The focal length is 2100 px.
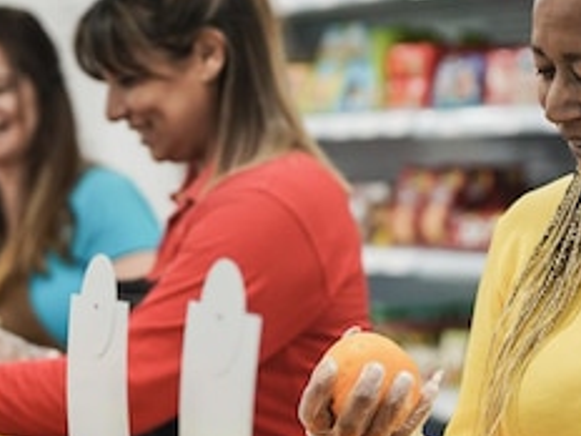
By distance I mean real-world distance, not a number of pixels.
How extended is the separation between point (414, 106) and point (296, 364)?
3134 millimetres

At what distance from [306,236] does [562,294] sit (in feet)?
2.46

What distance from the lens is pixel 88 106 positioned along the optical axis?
7257 millimetres

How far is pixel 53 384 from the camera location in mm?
2849

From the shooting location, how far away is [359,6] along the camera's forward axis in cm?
687

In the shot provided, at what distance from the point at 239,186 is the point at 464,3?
3.75 metres

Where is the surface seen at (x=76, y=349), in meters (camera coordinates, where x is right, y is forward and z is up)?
(-0.21, 2.13, -0.13)

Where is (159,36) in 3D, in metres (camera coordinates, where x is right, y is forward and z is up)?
(-0.18, 2.96, 0.25)

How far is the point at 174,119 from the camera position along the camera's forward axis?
3.00 meters

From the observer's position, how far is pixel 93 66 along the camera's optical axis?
301cm

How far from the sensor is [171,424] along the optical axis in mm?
2934

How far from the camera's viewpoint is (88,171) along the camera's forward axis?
157 inches

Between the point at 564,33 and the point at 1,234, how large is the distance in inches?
88.7

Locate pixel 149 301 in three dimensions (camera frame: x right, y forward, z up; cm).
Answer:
(-19, 284, -11)

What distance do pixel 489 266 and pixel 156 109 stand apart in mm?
894

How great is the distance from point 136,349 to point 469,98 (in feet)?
9.89

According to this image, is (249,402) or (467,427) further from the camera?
(467,427)

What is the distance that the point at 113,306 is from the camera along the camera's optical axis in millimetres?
2071

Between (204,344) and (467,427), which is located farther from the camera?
(467,427)

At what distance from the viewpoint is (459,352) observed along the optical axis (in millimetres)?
5887
